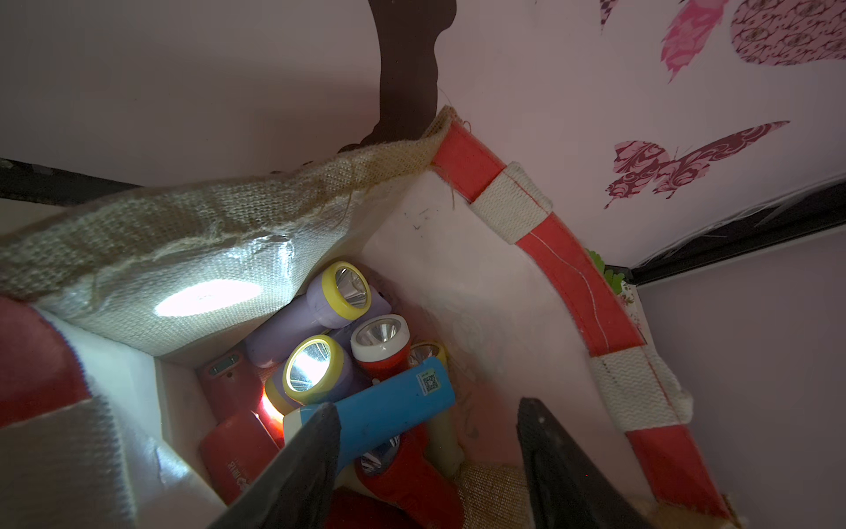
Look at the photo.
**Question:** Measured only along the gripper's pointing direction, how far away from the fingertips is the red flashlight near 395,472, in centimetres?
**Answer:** 6.1 centimetres

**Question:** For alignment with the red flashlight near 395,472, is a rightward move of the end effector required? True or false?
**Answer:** false

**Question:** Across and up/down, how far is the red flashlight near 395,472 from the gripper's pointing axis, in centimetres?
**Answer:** 2.3 centimetres left; 14.1 centimetres down

